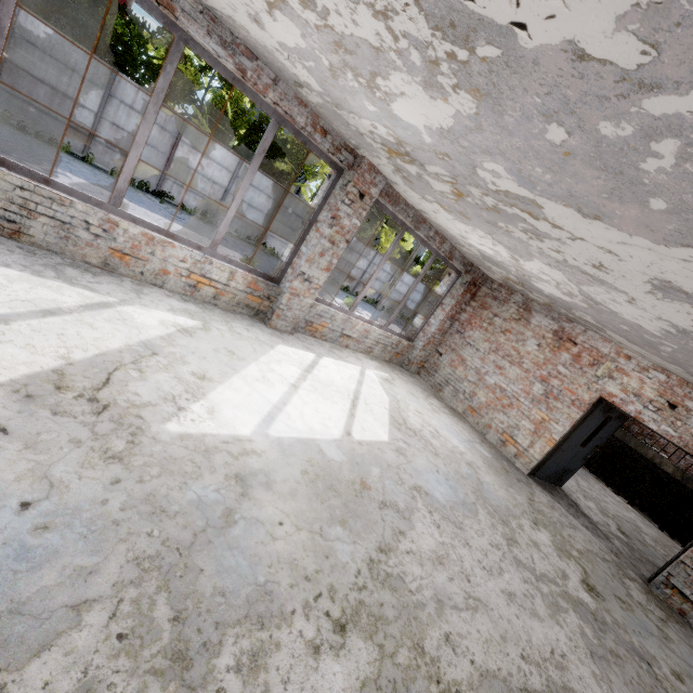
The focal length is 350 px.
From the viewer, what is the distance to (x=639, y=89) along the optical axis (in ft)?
4.86

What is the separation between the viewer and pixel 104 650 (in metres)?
1.52

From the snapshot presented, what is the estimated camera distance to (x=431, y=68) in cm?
225

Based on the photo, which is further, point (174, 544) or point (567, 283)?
point (567, 283)

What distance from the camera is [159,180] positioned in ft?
54.4

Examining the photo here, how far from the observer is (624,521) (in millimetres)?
8812

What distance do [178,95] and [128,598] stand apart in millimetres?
21811

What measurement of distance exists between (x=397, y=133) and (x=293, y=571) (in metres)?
4.09

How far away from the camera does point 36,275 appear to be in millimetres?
3574

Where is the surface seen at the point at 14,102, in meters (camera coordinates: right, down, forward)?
(-12.35, -9.09, 12.90)

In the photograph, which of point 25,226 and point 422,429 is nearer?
point 25,226

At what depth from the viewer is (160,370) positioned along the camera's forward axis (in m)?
3.40

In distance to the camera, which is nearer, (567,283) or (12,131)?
(567,283)

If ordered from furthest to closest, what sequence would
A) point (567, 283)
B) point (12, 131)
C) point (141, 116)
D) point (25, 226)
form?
1. point (141, 116)
2. point (12, 131)
3. point (567, 283)
4. point (25, 226)

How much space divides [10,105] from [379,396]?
1766cm

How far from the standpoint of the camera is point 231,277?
5496 millimetres

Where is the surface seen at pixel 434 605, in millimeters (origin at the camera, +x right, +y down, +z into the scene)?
(716, 2104, 2811)

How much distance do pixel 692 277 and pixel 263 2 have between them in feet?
13.2

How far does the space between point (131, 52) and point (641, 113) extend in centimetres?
2147

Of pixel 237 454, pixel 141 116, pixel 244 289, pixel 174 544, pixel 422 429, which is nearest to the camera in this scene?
pixel 174 544

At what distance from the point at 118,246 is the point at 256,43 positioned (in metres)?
2.88

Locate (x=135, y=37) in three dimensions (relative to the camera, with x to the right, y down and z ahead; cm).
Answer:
(-913, -1340, 1502)

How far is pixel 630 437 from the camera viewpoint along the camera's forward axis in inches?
475
